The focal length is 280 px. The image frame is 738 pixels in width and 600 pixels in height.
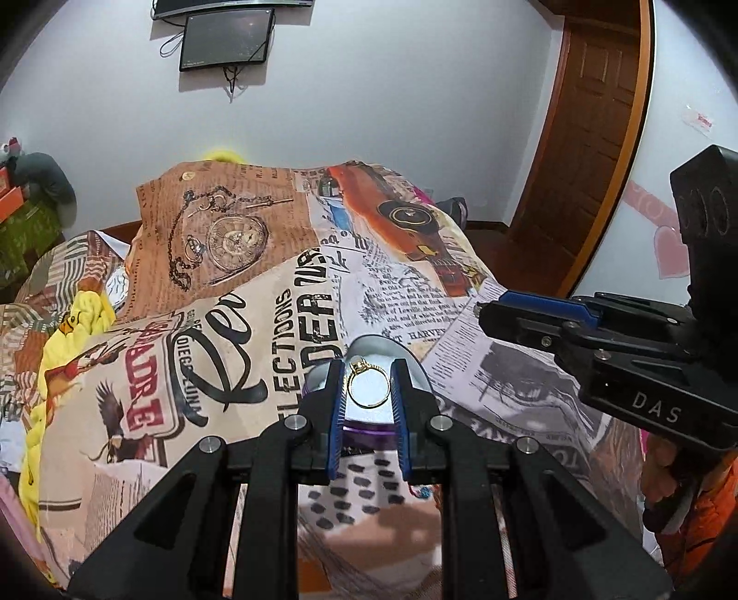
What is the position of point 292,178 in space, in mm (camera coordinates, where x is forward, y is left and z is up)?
(726, 216, 332)

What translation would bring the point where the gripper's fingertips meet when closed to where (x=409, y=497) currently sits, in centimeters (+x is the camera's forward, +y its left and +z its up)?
(2.6, -2.7, -10.1)

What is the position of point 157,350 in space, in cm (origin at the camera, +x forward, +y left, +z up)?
(22.1, 21.2, -5.3)

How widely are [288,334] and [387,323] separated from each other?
11.0 cm

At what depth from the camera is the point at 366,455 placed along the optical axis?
18.3 cm

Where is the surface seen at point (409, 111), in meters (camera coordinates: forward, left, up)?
(1.303, -0.217, 1.020)

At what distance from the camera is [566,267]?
1.612 m

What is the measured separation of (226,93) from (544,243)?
2177mm

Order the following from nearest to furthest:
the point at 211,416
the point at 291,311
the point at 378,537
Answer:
the point at 378,537 < the point at 211,416 < the point at 291,311

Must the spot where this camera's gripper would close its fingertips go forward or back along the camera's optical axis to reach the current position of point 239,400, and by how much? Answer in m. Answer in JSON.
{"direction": "forward", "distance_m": 0.084}

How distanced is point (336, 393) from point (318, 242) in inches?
16.15

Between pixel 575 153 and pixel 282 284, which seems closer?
pixel 282 284

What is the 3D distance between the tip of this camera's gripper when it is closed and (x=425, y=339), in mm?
181

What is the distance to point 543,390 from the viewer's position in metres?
0.234

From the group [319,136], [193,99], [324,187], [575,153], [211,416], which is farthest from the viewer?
[575,153]

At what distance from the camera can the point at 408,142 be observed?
144.1 cm

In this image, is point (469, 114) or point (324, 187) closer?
point (324, 187)

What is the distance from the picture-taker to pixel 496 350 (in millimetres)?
296

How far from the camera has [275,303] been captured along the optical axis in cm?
32.3

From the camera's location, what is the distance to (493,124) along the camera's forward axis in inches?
59.36

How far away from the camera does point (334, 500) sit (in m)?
0.150

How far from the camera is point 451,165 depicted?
1643 mm

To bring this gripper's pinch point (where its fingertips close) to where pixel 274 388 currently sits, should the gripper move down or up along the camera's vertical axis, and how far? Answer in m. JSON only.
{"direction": "down", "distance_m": 0.045}

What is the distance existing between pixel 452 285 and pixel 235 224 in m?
0.429

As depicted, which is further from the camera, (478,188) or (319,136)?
(478,188)

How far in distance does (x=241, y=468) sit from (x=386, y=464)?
147mm

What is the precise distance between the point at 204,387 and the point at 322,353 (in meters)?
0.123
